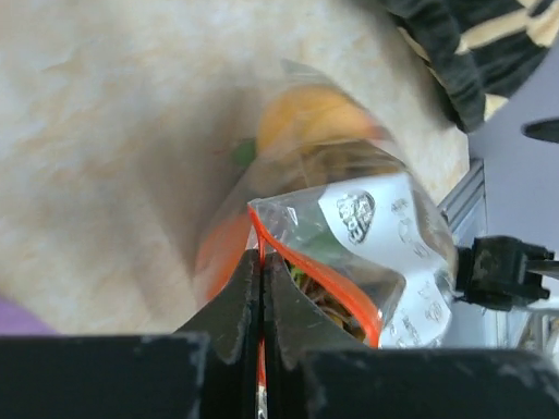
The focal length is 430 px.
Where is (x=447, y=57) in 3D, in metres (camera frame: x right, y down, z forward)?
(0.188, -0.171, 0.482)

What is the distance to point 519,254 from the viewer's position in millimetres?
512

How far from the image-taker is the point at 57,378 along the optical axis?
0.032 m

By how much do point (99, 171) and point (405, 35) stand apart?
410mm

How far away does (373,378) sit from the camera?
32mm

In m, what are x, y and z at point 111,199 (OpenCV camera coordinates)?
(-0.104, -0.006, 0.258)

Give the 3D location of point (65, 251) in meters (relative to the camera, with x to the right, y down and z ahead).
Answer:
(-0.123, 0.024, 0.239)

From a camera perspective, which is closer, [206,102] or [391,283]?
[391,283]

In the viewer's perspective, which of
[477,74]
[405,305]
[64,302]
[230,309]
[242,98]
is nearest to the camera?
[230,309]

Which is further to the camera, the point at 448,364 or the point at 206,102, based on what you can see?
the point at 206,102

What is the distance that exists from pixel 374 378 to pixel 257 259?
0.106 m

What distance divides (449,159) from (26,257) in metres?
0.631

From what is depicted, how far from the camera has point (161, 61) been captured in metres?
0.278

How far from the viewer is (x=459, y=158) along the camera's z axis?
728 mm

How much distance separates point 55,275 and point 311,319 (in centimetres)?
19.8

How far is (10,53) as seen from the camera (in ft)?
0.689

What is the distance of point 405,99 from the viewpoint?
55.8 centimetres

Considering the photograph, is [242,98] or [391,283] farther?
[242,98]

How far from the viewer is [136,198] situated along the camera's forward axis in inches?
10.68

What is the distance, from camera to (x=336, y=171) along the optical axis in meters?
0.208

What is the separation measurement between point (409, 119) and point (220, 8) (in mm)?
335

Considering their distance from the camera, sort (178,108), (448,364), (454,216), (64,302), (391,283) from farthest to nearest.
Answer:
(454,216) > (178,108) > (64,302) > (391,283) > (448,364)

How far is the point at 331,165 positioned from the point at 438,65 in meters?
0.351
